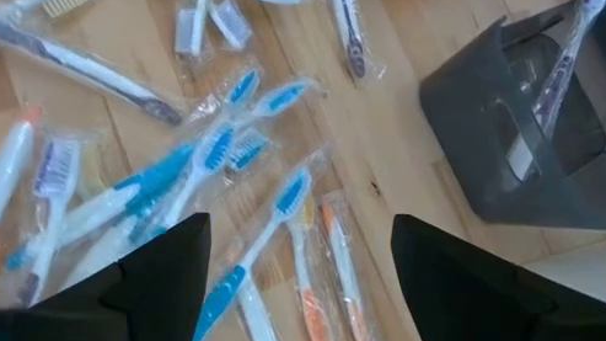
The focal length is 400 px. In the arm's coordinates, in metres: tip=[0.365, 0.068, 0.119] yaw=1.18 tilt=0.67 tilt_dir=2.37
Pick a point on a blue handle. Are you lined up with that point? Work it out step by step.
Blue handle: at (221, 296)
Spot straight below the gripper: (217, 248)
Offset right in the image ≈ 0.000 m
Offset up in the image ≈ -0.025 m
Image right, in the arm's axes = (cos(yaw), sin(yaw)) = (cos(1.18), sin(1.18)) = (0.381, 0.925)
Image up, in the arm's axes = (-sin(yaw), cos(yaw)) = (-0.925, 0.381)
Move = offset right × image right + offset up × image up = 0.000 × (0.381, 0.925) + (-0.025) × (-0.925, 0.381) = (0.023, -0.010) m
Goal = tip + move = (0.365, 0.068) + (0.023, -0.010) = (0.388, 0.058) m
Distance to move = √(0.023² + (-0.010)²) = 0.025 m
Lined up (within 0.02 m)? 0.025 ≥ 0.02, so no
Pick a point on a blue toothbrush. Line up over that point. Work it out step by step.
Blue toothbrush: at (290, 198)
Spot straight below the gripper: (217, 248)
Offset right in the image ≈ 0.036 m
Offset up in the image ≈ 0.027 m
Image right, in the arm's axes = (cos(yaw), sin(yaw)) = (cos(1.18), sin(1.18)) = (0.381, 0.925)
Image up, in the arm's axes = (-sin(yaw), cos(yaw)) = (-0.925, 0.381)
Move = offset right × image right + offset up × image up = 0.036 × (0.381, 0.925) + 0.027 × (-0.925, 0.381) = (-0.011, 0.044) m
Goal = tip + move = (0.365, 0.068) + (-0.011, 0.044) = (0.354, 0.112) m
Distance to move = √((-0.011)² + 0.044²) = 0.045 m
Lined up before moving (within 0.02 m)? 0.045 ≥ 0.02, so no
